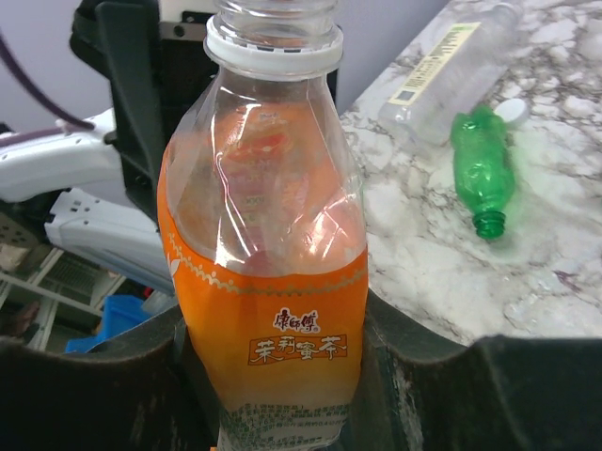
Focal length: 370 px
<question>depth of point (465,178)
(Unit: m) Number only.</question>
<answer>0.395</answer>
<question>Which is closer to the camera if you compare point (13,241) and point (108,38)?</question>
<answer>point (108,38)</answer>
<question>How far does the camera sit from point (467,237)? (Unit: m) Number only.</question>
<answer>0.418</answer>
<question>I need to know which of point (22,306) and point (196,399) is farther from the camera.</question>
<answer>point (22,306)</answer>
